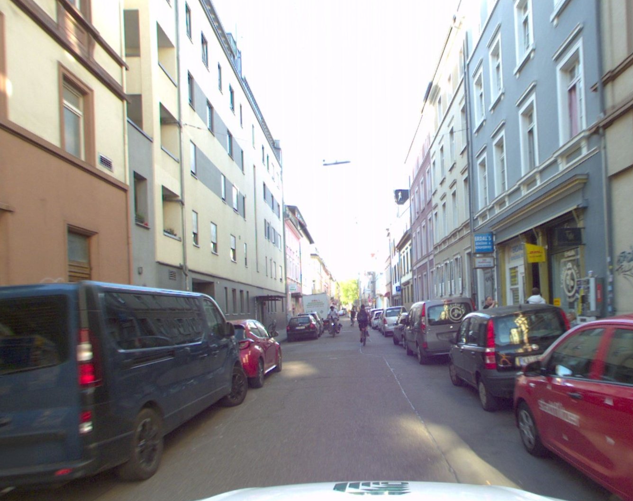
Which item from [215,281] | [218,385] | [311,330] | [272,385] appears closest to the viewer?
[218,385]

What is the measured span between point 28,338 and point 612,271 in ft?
32.1

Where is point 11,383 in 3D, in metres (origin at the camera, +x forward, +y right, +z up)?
(3.98, -2.49, -1.10)

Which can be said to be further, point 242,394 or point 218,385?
point 242,394

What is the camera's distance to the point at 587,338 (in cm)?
354

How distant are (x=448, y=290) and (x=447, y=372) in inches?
607

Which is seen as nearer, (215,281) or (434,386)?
(434,386)

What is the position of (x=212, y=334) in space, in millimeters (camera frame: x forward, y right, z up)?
(6999, -1516, -1256)

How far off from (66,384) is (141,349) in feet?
2.65

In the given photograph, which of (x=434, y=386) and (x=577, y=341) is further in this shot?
(x=434, y=386)

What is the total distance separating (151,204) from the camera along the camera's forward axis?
51.6 ft

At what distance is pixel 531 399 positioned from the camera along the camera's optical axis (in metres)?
4.31

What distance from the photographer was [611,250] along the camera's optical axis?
8948mm

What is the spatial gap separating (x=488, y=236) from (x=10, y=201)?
552 inches

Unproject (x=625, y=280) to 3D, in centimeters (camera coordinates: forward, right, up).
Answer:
(856, 618, -57)

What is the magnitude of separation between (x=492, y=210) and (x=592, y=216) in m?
7.38

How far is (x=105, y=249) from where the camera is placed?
12.6 metres

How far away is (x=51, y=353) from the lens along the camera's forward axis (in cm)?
449

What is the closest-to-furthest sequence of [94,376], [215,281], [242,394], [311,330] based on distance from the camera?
1. [94,376]
2. [242,394]
3. [215,281]
4. [311,330]

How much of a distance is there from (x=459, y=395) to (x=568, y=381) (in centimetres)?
446

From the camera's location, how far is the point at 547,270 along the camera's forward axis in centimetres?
1246

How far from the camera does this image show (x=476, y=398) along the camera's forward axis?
7192 millimetres

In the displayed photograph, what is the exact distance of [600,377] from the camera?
320cm
